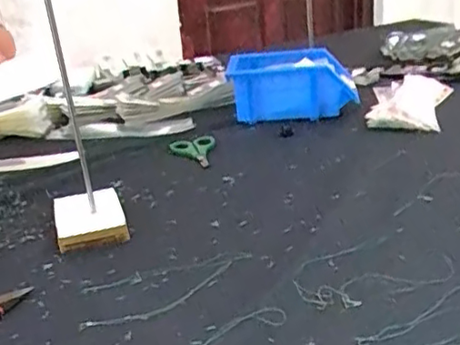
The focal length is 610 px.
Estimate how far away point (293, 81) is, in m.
0.857
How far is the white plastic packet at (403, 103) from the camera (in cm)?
87.4
